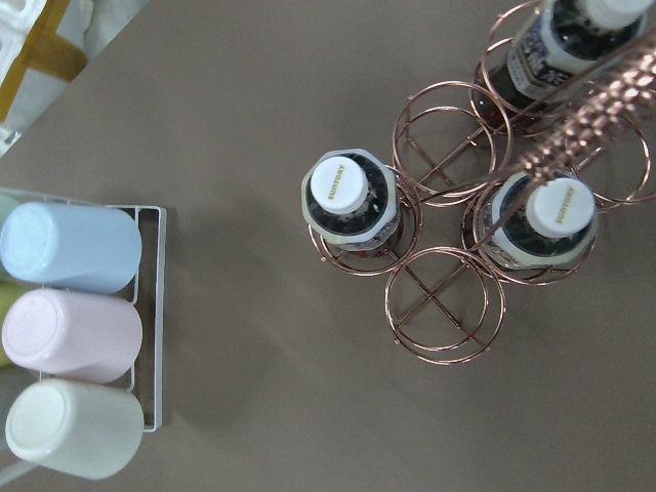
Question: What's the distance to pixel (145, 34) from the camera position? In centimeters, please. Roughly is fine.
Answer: 46 cm

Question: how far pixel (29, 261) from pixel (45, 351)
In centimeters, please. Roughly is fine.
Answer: 6 cm

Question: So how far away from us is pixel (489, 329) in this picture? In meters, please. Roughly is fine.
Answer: 0.43 m

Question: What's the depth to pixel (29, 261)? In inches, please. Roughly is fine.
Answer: 12 in

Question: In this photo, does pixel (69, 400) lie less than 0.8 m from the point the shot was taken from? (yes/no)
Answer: yes

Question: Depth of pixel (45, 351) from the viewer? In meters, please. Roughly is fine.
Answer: 0.32 m

